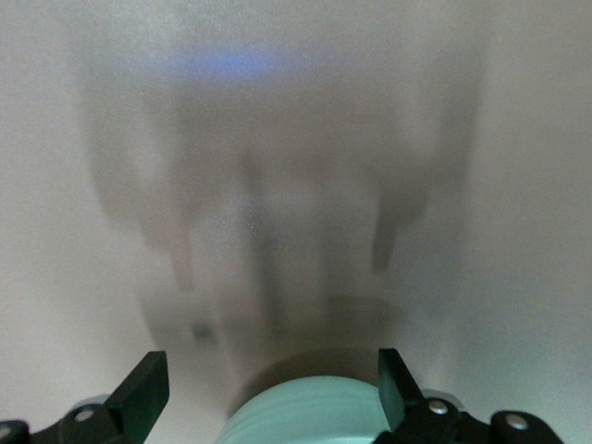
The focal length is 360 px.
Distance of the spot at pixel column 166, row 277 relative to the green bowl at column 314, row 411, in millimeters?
93 millimeters

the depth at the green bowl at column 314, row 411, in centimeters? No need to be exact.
16 centimeters

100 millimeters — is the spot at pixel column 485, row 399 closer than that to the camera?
no

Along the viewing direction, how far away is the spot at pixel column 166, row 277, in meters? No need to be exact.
0.17 meters

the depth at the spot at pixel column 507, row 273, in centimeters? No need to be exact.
19 centimeters

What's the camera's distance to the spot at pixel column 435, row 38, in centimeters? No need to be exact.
13 centimeters

